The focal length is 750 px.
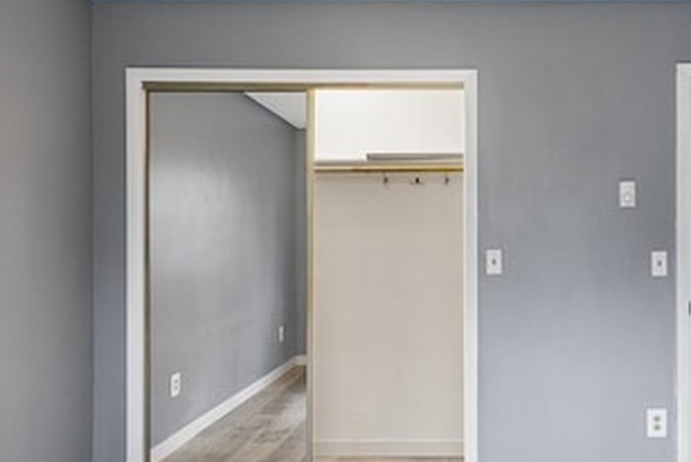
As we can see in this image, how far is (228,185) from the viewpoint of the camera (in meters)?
4.17

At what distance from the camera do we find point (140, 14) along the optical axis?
3.64 meters

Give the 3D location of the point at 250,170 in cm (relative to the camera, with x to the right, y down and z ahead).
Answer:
(-48, -32, 416)

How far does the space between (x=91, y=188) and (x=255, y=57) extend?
0.95 metres

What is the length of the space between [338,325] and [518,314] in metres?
1.22

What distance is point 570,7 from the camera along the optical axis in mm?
3274

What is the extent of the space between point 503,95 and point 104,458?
244 centimetres

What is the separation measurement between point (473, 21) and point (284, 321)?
1.83 meters

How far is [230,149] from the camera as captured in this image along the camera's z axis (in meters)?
4.12

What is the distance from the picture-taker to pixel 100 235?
3660 millimetres

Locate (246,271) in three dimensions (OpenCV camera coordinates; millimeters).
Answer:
(-503, 221, 4167)

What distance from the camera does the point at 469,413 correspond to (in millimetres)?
3320

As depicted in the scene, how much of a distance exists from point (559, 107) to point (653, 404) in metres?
1.41

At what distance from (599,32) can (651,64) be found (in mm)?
273

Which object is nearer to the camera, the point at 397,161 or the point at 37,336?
the point at 37,336

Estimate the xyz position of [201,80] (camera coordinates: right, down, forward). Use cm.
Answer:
(-62, -68, 359)

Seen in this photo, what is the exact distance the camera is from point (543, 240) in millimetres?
3272

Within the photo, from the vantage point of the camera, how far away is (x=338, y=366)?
13.7 feet

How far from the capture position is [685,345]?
3123 mm

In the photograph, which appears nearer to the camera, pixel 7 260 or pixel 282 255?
pixel 7 260

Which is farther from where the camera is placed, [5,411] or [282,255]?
[282,255]
